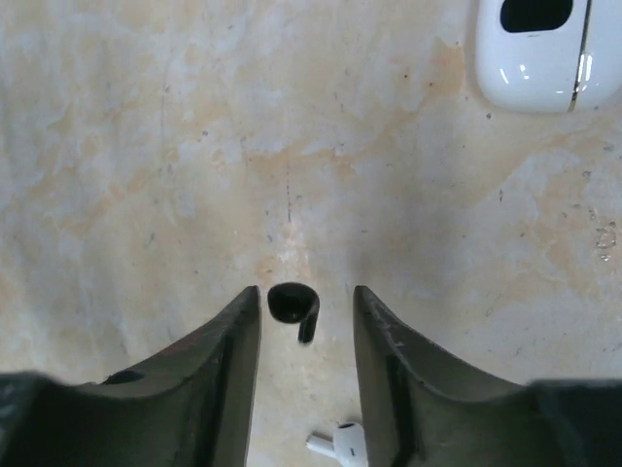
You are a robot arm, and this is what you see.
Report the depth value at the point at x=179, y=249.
Maybe 0.218 m.
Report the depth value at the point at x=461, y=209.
Maybe 0.157 m.
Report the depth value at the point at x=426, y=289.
Maybe 0.166 m.
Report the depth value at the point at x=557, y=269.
Maybe 0.145 m.
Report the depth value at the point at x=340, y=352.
Maybe 0.184 m.
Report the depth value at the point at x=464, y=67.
Maybe 0.152 m.
